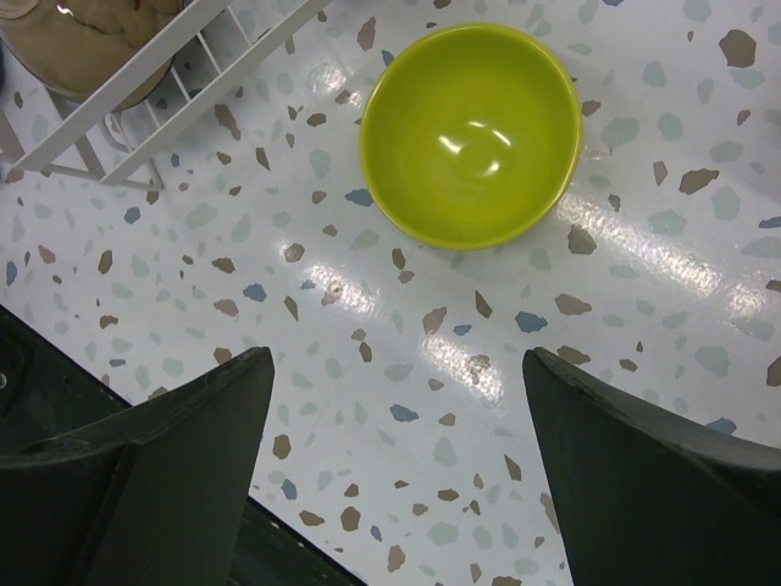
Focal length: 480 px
How wide is the lime green bowl from the gripper's point of view? Answer in a sentence.

In reality, the lime green bowl is 11.0 cm wide.

The dish rack — depth? Answer in a sentence.

Relative to the camera, the dish rack sits at a depth of 24.6 cm.

how far is the dish rack near column 82, row 122 from the lime green bowl near column 472, row 122 in real life
Answer in a sentence.

Going straight from the lime green bowl near column 472, row 122 to the dish rack near column 82, row 122 covers 20.8 cm.

